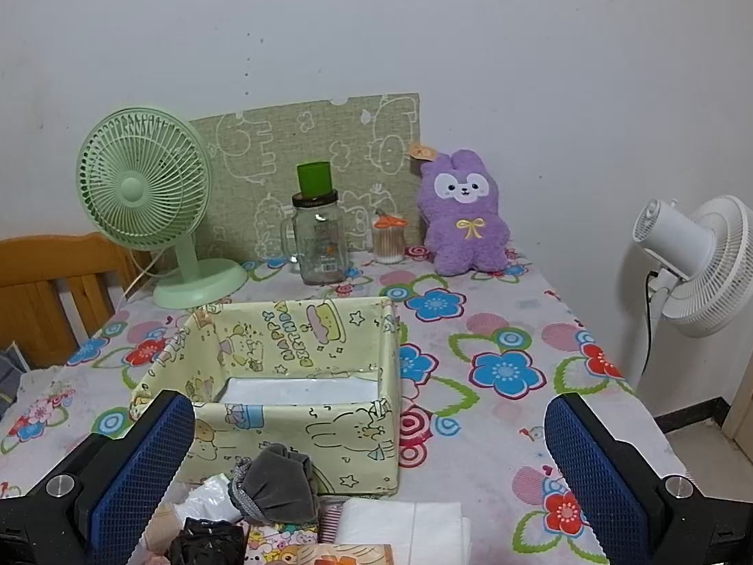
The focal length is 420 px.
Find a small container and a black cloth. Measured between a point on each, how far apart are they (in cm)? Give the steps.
Small container: pixel (321, 258), depth: about 63.6 cm
Black cloth: pixel (207, 552), depth: about 20.6 cm
Gap in the image plane: about 19.8 cm
Depth gap = 63.6 - 20.6 = 43.0 cm
Distance = sqrt(gap in the image plane^2 + depth gap^2) = sqrt(19.8^2 + 43.0^2) = 47.3 cm
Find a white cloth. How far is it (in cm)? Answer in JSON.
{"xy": [427, 536], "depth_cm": 23.0}
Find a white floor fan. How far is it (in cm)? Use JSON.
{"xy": [708, 255], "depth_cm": 58.4}
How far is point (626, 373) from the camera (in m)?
0.92
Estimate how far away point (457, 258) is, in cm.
63.5
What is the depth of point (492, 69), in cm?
66.0
